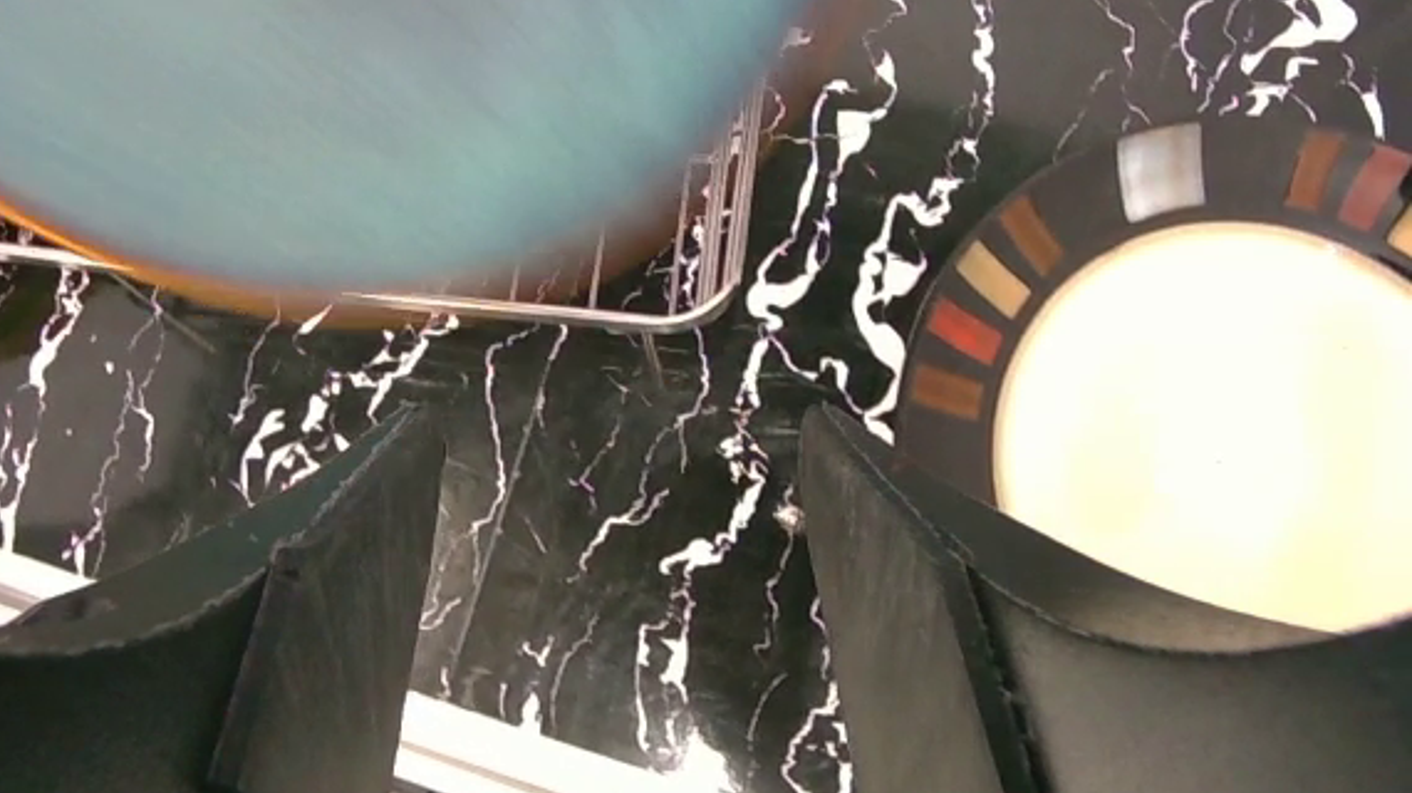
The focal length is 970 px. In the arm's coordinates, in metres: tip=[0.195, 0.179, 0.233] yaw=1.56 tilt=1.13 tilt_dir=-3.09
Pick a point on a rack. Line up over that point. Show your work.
Rack: pixel (687, 283)
Spot straight below the gripper: (708, 504)
Gap right in the picture ≈ -0.005 m
Gap up in the picture ≈ 0.085 m
Picture right, in the arm's axes = (cos(yaw), sin(yaw)) = (cos(1.56), sin(1.56)) = (0.011, 1.000)
Picture up, in the arm's axes = (-sin(yaw), cos(yaw)) = (-1.000, 0.011)
Move = gap right × picture right + gap up × picture up = -0.005 × (0.011, 1.000) + 0.085 × (-1.000, 0.011) = (-0.085, -0.004) m
New position = tip + move = (0.195, 0.179) + (-0.085, -0.004) = (0.110, 0.175) m
Distance to move = √((-0.085)² + (-0.004)²) = 0.085 m
Lined up already (within 0.02 m)? 0.085 ≥ 0.02, so no
